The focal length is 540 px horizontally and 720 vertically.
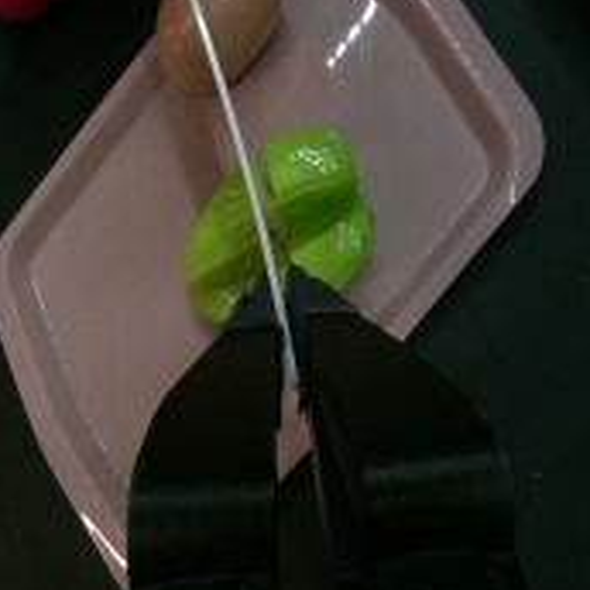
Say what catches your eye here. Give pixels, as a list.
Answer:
- pink cutting board (451,125)
- starfruit (320,214)

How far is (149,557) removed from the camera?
7.3 centimetres

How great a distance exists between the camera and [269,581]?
0.07m

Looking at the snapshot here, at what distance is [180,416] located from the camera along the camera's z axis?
3.28 inches

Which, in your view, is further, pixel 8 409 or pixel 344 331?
pixel 8 409

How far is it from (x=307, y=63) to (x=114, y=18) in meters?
0.10

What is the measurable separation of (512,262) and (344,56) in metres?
0.10

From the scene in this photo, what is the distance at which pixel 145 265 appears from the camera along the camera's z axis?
242 mm

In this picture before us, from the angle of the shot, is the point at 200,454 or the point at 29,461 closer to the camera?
the point at 200,454

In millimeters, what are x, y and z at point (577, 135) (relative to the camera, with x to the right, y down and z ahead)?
(111, -47, 213)

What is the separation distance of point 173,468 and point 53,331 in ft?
0.65

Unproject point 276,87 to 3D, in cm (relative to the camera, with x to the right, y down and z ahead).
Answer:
(-0.9, -7.0, 23.9)

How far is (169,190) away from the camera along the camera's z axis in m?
0.24

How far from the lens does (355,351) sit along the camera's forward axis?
0.10 meters

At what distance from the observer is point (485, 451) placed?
7.7 centimetres

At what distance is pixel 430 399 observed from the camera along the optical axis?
0.09 metres

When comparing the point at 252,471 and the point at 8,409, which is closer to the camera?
the point at 252,471

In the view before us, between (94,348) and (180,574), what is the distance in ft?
0.61
